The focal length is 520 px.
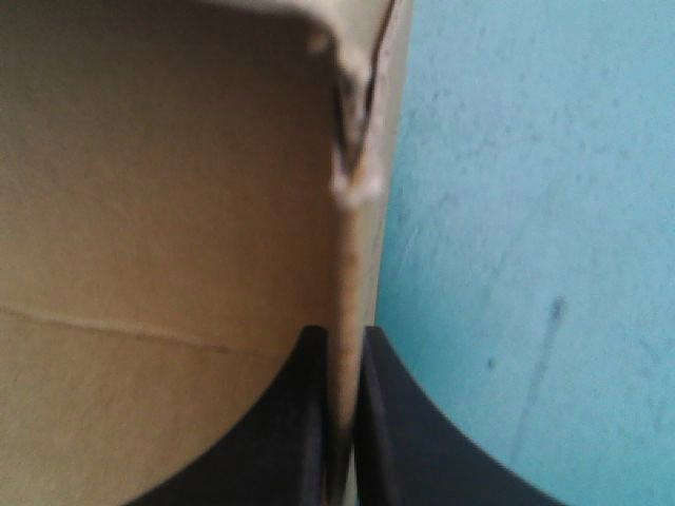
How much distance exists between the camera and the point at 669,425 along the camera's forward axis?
8.69 inches

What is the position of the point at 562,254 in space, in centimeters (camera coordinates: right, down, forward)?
(9.9, 1.1, 22.9)

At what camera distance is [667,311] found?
224 millimetres

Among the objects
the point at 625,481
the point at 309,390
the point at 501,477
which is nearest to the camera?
the point at 501,477

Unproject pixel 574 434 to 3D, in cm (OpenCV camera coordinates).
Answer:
(10.1, 8.8, 22.3)

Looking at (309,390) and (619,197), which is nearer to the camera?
(309,390)

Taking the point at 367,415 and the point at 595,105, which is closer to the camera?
the point at 367,415

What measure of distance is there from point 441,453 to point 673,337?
19.9 centimetres

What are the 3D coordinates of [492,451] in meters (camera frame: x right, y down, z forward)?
(0.067, 0.096, 0.226)

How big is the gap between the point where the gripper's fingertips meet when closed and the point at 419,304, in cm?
11.7

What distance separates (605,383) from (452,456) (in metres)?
0.185

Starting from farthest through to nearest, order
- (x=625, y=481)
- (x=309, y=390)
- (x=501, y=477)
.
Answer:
1. (x=625, y=481)
2. (x=309, y=390)
3. (x=501, y=477)

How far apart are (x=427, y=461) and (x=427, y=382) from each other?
0.550ft

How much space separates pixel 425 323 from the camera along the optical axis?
0.233 m

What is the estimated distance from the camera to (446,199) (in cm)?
23.5

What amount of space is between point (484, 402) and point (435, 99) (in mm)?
136

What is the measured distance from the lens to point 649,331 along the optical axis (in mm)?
224

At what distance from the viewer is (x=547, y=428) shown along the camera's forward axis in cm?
22.5

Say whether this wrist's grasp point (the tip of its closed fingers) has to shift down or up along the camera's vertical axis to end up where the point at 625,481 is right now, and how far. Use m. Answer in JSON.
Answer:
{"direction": "down", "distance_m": 0.074}

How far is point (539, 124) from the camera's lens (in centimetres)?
23.3

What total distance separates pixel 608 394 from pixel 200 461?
0.682 feet

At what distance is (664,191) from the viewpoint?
0.743ft

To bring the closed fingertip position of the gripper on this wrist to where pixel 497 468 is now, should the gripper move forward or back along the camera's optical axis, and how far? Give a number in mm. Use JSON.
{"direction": "back", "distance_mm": 54}

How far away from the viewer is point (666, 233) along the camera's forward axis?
0.740 feet

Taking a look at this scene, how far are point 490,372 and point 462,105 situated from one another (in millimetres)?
119

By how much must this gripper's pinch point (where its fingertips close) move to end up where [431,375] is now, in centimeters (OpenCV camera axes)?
(4.1, 3.3, 10.9)

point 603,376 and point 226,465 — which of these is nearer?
point 226,465
